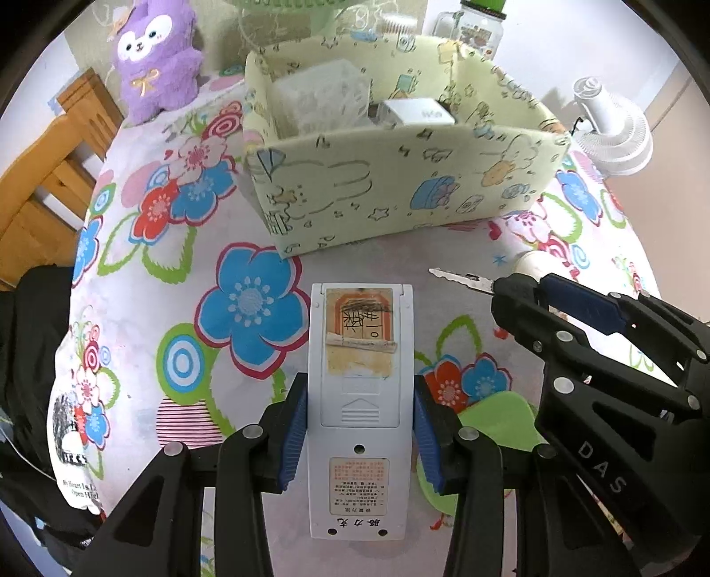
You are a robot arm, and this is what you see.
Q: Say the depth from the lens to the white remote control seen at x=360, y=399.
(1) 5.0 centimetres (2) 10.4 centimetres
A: 2
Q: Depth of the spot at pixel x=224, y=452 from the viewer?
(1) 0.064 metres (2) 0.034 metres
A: 1
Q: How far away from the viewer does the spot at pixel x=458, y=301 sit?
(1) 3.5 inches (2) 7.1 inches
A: 2
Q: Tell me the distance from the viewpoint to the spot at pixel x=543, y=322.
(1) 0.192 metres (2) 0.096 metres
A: 2
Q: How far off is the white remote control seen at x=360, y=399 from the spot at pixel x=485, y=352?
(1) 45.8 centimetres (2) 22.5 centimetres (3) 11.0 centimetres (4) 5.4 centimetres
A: 3
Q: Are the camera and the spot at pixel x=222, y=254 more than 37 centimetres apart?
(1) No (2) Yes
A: 1
